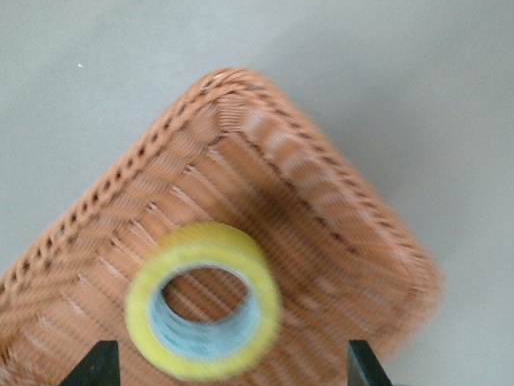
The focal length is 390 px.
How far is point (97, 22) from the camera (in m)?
0.279
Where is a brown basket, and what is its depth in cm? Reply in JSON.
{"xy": [232, 157], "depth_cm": 30.7}
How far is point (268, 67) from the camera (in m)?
0.301
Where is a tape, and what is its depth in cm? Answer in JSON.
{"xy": [190, 350], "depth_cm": 29.6}
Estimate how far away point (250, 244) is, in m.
0.301
